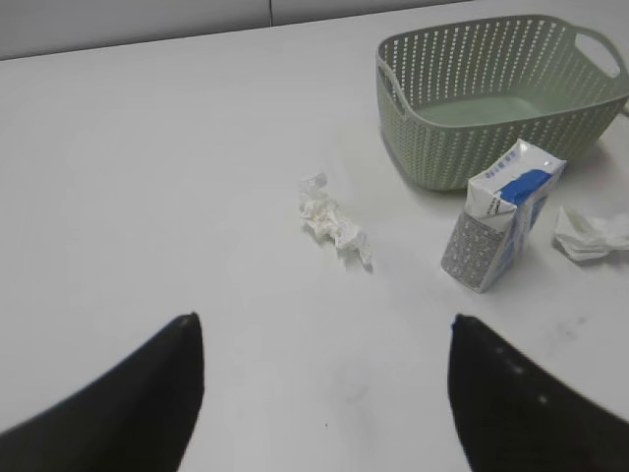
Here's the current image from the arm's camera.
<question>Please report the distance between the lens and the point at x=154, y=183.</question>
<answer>48.1 cm</answer>
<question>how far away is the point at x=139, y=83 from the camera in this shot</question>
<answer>59.1 cm</answer>
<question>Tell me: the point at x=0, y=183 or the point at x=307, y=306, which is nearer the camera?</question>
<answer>the point at x=307, y=306</answer>
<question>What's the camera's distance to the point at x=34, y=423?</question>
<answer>7.4 cm</answer>
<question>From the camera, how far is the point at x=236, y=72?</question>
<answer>60.4 cm</answer>
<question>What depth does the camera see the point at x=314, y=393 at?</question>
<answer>34.6 cm</answer>
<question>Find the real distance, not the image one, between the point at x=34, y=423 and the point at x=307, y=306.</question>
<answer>32.1 cm</answer>
